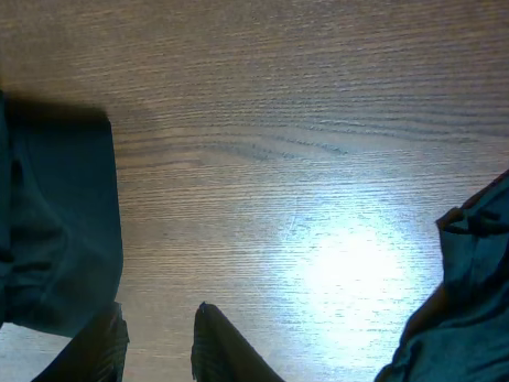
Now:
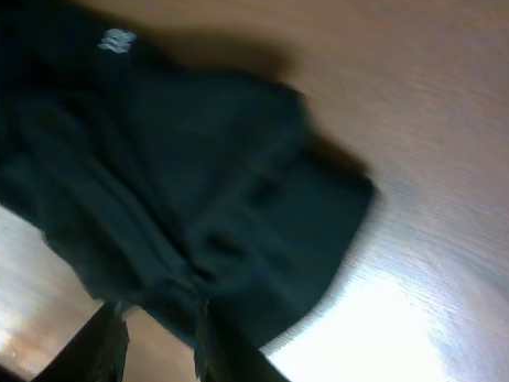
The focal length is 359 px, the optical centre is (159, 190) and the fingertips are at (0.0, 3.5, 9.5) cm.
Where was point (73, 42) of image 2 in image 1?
out of view
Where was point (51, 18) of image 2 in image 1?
out of view
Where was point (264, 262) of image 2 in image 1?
[71, 231]
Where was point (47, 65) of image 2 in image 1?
out of view
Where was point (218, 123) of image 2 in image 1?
out of view
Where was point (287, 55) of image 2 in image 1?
out of view
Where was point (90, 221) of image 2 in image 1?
out of view
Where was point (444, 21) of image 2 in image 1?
out of view
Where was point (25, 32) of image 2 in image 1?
out of view
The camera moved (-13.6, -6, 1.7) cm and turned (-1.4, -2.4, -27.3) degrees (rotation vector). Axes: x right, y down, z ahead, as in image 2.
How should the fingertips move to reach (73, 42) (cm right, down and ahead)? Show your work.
Match in image 1: out of view, so can't triangulate
Depth by eye ≈ 25.5 cm
Right of the camera = (x − centre x) × depth / focal length = (73 − 159) × 25.5 / 359 = -6.1 cm
Down from the camera = (y − centre y) × depth / focal length = (42 − 190) × 25.5 / 359 = -10.5 cm
Offset = (right, down, depth) − fingertips = (-6.1, -10.5, 25.5) − (0.0, 3.5, 9.5) = (-6.1, -14.0, 16.0) cm
Would closing now pinch that exact spot? no
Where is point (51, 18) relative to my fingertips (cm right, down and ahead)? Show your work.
Match in image 1: out of view, so can't triangulate
Depth by eye ≈ 26.0 cm
Right of the camera ≈ -7.9 cm
Down from the camera ≈ -12.6 cm
Offset = (right, down, depth) − fingertips = (-7.9, -12.6, 26.0) − (0.0, 3.5, 9.5) = (-7.9, -16.1, 16.5) cm
Would closing now pinch that exact spot? no
